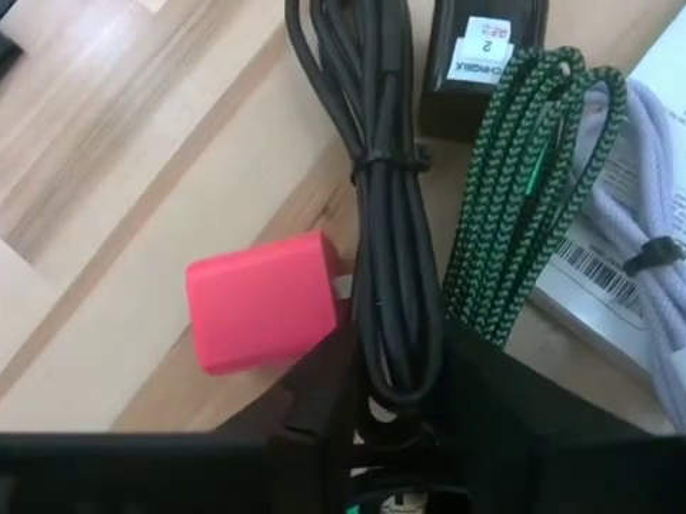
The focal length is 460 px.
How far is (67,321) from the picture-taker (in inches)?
6.46

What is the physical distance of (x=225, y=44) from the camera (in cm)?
17.2

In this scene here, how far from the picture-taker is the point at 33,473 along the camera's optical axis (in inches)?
1.44

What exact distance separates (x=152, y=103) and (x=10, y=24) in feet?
0.241

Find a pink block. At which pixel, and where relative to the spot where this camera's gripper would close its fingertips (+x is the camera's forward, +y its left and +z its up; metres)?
(263, 301), offset (0.011, 0.034, 0.008)

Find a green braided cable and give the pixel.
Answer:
(525,187)

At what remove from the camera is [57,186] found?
0.173 m

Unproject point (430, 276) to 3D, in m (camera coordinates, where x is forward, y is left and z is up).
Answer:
(0.105, -0.020, -0.004)

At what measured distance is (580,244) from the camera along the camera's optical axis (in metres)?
0.127

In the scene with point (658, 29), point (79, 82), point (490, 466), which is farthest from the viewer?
point (79, 82)

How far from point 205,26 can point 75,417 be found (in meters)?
0.147

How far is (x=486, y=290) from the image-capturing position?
11.4cm

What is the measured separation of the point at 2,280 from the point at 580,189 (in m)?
0.193

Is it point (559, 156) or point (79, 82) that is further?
point (79, 82)

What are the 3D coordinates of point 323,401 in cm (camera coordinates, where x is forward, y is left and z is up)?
(6.7, 0.3, -2.1)

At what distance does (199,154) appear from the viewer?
0.167 metres

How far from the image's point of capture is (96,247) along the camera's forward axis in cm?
16.7

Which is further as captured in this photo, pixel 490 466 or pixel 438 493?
pixel 438 493

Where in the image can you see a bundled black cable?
(389, 214)

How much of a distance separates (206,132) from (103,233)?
2.03 inches
